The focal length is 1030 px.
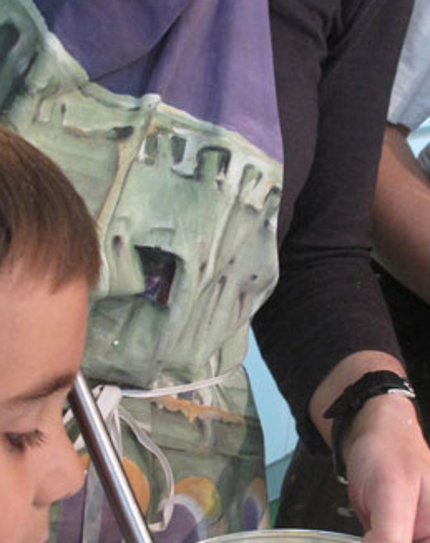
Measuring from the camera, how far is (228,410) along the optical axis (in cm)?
91

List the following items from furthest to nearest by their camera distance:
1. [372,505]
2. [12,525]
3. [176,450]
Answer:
[176,450], [372,505], [12,525]

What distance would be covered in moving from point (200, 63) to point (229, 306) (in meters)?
0.19

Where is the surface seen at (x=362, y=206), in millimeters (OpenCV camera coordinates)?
(137, -59, 972)

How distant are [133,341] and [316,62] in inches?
11.5

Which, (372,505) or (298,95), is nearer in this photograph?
(372,505)

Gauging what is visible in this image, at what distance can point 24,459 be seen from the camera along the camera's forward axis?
1.95ft

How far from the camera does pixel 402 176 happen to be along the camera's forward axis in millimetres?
1098

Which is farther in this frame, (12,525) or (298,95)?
(298,95)

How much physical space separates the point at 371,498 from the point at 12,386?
0.30 metres

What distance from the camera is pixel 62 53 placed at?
0.77 meters

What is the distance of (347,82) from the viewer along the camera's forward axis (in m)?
0.94

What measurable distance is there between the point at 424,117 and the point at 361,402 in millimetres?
408

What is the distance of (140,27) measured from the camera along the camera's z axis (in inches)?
31.7

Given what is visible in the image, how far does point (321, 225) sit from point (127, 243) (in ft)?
0.79

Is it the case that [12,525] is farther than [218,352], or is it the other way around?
[218,352]

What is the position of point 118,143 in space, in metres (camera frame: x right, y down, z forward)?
(-0.07, -0.09, 0.79)

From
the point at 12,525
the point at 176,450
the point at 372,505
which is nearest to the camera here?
the point at 12,525

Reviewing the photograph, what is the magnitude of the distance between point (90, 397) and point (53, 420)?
4 centimetres

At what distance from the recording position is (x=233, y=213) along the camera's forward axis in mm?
821

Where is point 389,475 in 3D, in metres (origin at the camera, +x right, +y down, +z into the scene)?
(0.13, 0.15, 0.74)

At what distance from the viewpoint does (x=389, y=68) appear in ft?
3.14

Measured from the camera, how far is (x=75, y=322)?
615 mm
